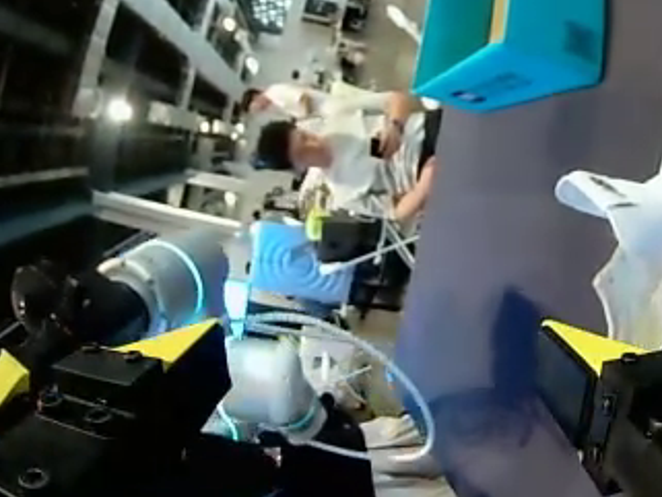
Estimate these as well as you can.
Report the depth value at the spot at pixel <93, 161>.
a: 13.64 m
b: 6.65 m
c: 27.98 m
b
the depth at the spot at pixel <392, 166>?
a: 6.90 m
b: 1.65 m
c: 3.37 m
b
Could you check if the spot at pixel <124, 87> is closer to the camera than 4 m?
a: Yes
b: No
b
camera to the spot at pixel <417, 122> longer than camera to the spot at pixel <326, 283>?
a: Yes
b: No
b
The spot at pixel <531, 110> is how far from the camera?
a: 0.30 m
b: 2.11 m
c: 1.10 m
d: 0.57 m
d
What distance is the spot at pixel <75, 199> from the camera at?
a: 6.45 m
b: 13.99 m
a
